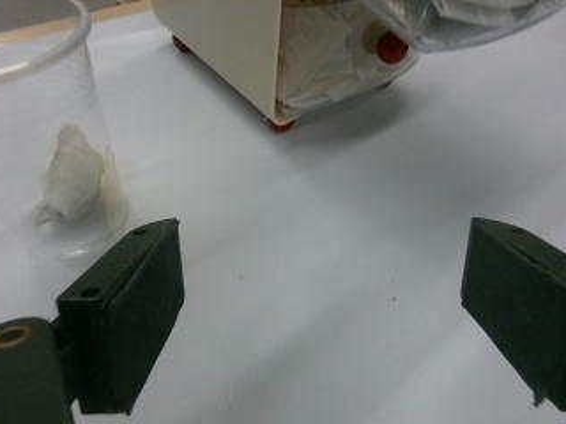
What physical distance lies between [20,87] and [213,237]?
0.099 metres

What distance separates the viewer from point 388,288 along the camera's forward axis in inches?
6.83

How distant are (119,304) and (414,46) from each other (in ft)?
0.412

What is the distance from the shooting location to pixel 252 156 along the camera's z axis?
226 millimetres

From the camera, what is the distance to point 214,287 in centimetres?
17.0

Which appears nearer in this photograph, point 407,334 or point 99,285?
point 99,285

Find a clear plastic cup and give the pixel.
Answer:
(27, 133)

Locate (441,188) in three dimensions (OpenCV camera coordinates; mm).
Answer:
(91, -14, 217)

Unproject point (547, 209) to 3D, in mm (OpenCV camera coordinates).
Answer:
(149, -1, 211)

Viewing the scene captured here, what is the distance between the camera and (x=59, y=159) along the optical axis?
0.139 metres

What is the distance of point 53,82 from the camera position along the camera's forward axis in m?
0.119

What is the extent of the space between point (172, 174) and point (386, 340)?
0.140 m

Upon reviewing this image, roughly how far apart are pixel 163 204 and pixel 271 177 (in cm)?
5.9

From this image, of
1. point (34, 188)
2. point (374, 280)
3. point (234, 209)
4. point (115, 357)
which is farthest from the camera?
point (234, 209)

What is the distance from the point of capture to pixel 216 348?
0.153m

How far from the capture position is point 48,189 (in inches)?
5.77

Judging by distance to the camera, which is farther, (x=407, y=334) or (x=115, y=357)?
(x=407, y=334)

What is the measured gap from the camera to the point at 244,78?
223 mm
